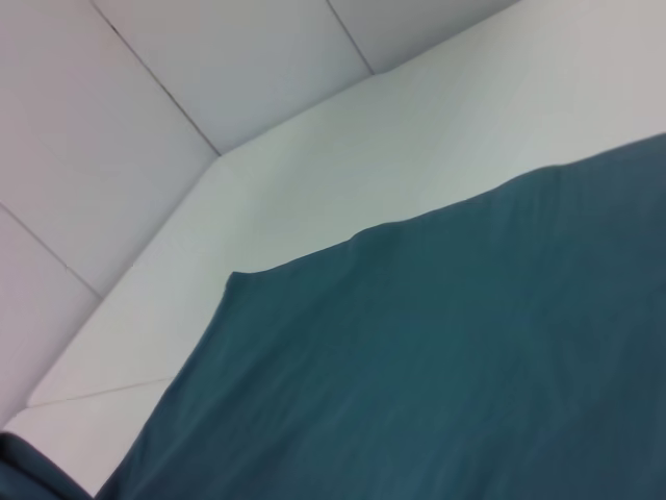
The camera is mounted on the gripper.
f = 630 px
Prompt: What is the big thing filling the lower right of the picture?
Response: It looks like a dark teal cloth lying flat.

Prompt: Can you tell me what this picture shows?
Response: It shows a dark teal cloth spread over a pale surface, with light panels behind it.

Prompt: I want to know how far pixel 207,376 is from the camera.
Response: ~584 mm.

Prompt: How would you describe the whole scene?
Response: The view is tilted, with a plain dark teal fabric laid out on a whitish surface. Pale panels with thin dark seams between them run along the top and left, and a dark object pokes in at the bottom left corner.

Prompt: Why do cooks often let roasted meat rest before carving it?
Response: Resting helps the meat hold on to its juices when it's cut.

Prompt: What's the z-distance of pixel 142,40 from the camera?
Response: ~1075 mm.

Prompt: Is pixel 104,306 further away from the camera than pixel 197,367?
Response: Yes.

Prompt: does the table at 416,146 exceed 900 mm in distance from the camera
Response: No.

